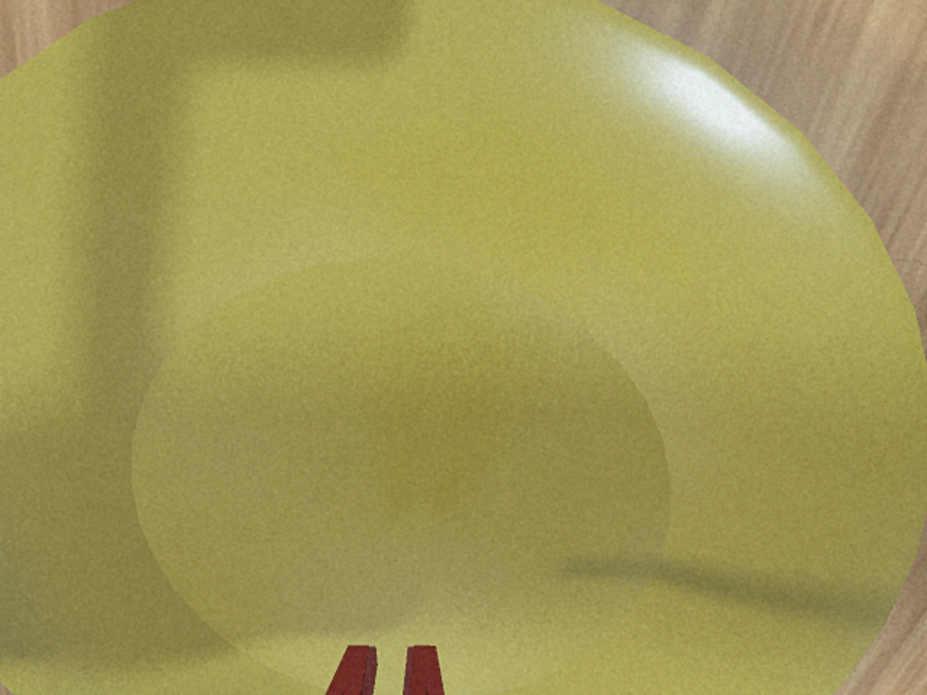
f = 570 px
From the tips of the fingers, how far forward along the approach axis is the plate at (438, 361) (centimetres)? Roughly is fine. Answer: Roughly 3 cm
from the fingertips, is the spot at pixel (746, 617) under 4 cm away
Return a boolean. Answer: False
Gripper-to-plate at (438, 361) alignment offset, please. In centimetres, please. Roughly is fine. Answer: Right by 1 cm, up by 6 cm
